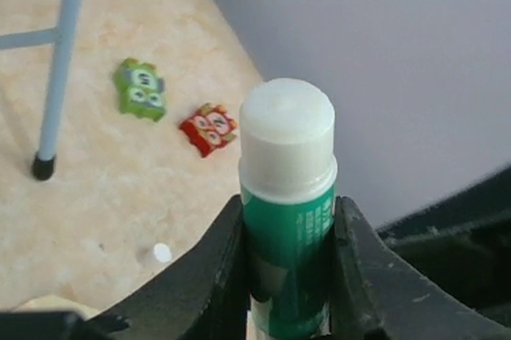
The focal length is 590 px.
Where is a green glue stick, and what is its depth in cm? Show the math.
Location: (288, 168)
Edge pixels: (243, 212), (332, 210)
Span in pixels = sqrt((332 - 243)^2 + (212 - 210)^2) = 89 px
Actual span: about 1.7 cm
Distance from the camera = focal length * actual span / span in pixels = 590 * 1.7 / 89 = 11.3 cm
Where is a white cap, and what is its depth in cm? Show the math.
Location: (288, 111)
Edge pixels: (285, 78), (288, 199)
Span in pixels = sqrt((288 - 285)^2 + (199 - 78)^2) = 121 px
Actual span: about 2.3 cm
Distance from the camera = focal length * actual span / span in pixels = 590 * 2.3 / 121 = 11.2 cm
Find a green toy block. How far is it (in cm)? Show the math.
Location: (140, 83)
Edge pixels: (118, 89), (164, 89)
Span in pixels = 164 - 118 = 46 px
Actual span: about 5.2 cm
Distance from the camera = focal length * actual span / span in pixels = 590 * 5.2 / 46 = 66.7 cm
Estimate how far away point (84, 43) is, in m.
0.659
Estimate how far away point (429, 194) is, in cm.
82.6
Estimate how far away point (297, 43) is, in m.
0.897
